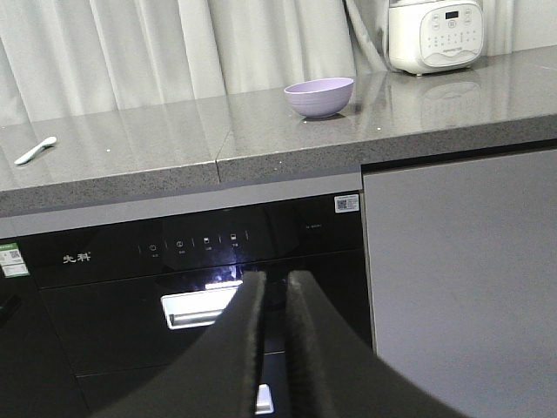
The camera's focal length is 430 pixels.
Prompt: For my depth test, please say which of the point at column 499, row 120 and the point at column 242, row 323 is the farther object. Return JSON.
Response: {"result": "point at column 499, row 120"}

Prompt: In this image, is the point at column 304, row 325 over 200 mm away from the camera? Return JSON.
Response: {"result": false}

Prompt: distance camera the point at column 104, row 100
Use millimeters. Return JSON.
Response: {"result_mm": 1283}

